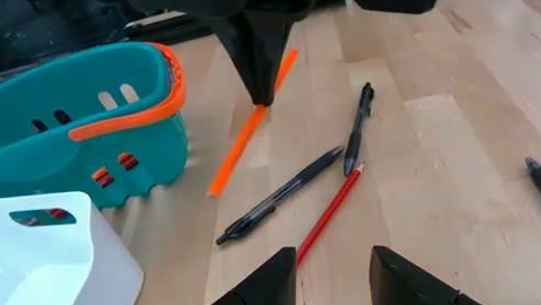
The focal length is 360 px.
Suppose the right side of the image were blacked out. Would the white bin @ <50, 277> be hidden?
Answer:
No
If this photo were turned upside down, would the red pencil @ <351, 179> show up to the right or left of the black pen @ <241, 228>?
Answer:
Left
If the image were flipped so that up becomes down, which side of the red pencil @ <351, 179> would the black pen @ <241, 228> be on, left or right?
Answer:
Left
